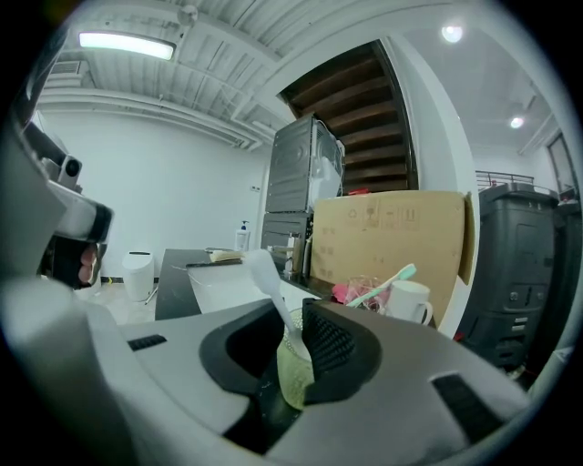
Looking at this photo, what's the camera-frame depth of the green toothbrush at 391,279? 22 cm
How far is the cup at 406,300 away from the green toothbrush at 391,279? 5 cm
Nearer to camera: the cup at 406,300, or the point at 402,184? the cup at 406,300
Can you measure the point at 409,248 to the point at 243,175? 276 cm
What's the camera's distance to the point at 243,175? 248 cm
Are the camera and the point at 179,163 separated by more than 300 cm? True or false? false
